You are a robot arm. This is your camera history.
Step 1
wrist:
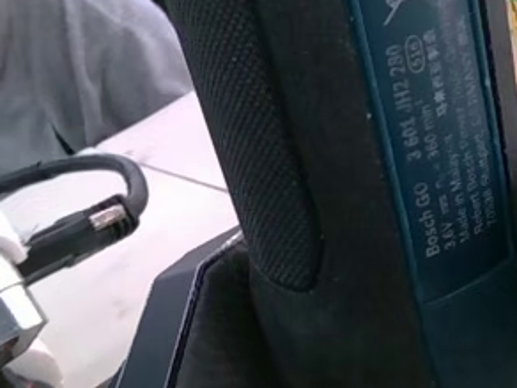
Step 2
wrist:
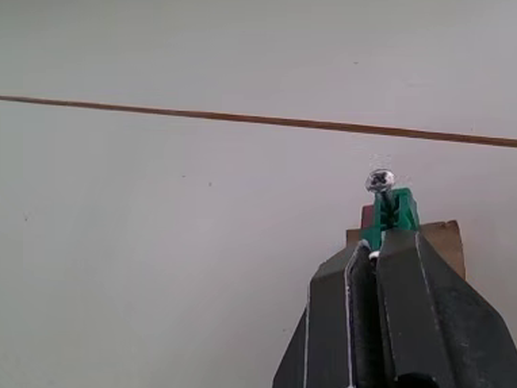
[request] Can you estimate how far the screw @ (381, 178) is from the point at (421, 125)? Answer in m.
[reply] Around 0.041 m
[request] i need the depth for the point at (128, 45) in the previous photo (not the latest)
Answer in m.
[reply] Around 0.902 m
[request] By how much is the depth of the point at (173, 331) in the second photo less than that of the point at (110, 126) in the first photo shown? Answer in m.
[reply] 0.786 m
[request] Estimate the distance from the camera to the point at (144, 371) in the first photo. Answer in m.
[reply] Around 0.069 m
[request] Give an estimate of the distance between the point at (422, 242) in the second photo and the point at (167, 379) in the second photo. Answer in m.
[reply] Around 0.085 m
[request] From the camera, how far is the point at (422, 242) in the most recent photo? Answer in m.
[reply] Around 0.081 m
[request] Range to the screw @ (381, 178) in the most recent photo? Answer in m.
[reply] Around 0.120 m
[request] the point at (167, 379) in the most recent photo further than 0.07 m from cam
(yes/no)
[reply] Yes
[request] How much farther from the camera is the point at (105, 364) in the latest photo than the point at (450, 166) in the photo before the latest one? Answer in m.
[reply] 0.084 m
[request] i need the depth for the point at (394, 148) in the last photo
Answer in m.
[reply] Around 0.151 m
